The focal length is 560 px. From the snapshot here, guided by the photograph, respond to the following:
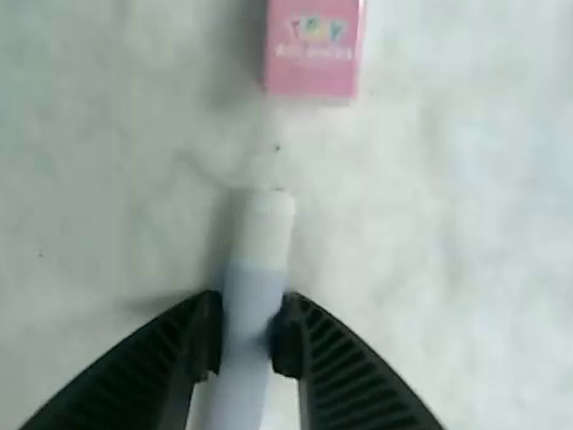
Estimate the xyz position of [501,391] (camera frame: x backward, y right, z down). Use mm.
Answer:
(-146, 56, 46)

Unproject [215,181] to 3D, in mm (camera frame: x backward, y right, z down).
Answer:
(-134, -17, -8)

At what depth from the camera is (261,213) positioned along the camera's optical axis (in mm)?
131

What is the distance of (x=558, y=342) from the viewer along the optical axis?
0.143m

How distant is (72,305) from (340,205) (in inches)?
2.85

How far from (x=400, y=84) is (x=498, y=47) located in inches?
0.87

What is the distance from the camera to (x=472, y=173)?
13.3 centimetres

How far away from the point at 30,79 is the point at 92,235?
1.52 inches

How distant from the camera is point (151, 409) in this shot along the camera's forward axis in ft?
0.309

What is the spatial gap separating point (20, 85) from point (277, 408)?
0.103 meters

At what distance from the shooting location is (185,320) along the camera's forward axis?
0.398 feet

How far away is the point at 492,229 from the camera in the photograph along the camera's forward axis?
0.447 feet

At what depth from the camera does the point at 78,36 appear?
0.412 feet

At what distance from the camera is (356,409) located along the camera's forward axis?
9.6cm

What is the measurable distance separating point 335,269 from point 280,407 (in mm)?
42

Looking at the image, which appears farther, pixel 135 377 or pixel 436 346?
pixel 436 346

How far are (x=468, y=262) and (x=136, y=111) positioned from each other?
88 mm

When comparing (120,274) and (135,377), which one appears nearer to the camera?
(135,377)

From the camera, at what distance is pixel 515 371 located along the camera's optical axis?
14.5 cm

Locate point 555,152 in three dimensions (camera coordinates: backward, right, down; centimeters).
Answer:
(-13.2, 6.2, -1.4)
